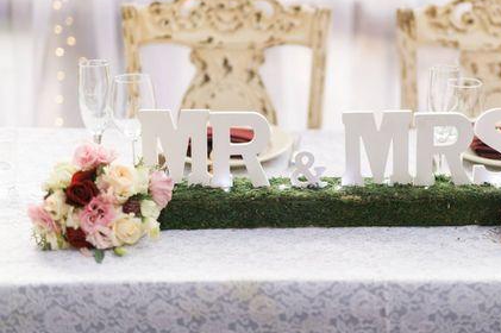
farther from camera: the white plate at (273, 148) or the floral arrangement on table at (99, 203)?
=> The white plate
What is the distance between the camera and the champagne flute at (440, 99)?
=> Approx. 2.83 metres
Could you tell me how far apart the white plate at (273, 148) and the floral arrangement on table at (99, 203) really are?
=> Approx. 0.67 metres
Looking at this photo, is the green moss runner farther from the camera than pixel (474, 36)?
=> No
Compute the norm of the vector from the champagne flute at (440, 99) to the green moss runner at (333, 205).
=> Approx. 0.35 metres
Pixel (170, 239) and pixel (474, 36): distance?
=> Approx. 1.46 metres
